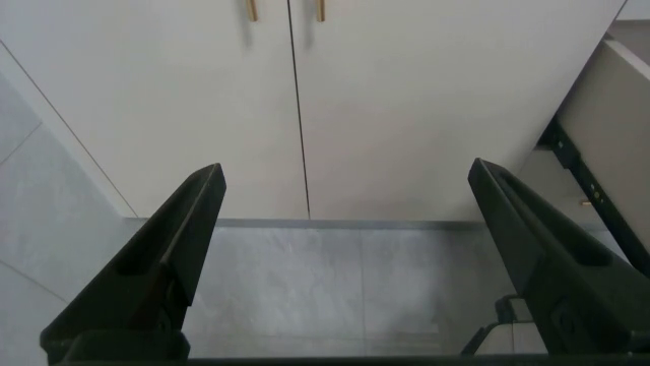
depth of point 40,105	51.0 cm
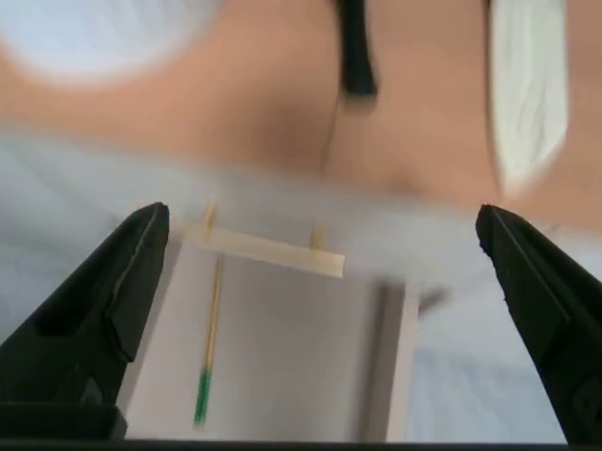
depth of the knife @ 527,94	26.1 cm
